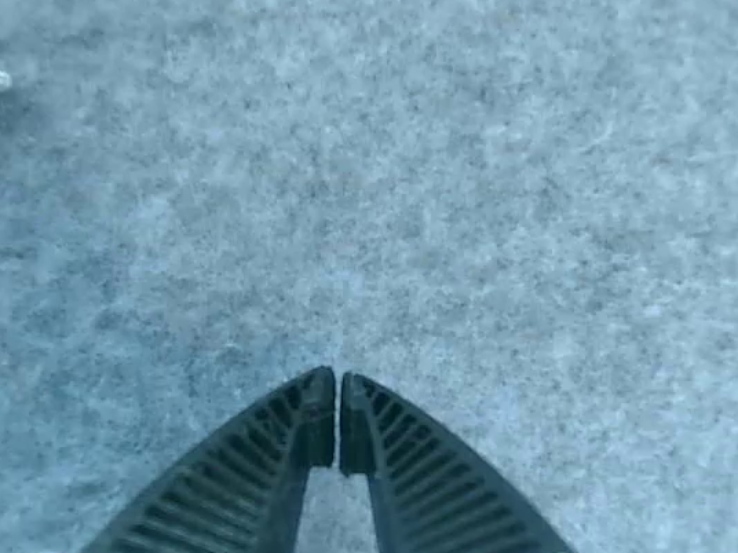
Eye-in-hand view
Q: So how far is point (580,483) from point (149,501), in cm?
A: 8.8 centimeters
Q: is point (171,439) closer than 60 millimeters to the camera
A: no
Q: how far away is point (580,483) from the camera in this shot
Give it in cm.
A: 13.1 centimeters
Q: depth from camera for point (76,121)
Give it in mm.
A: 145 millimeters
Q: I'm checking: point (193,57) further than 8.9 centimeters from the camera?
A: yes
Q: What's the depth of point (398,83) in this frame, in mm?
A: 143 millimeters
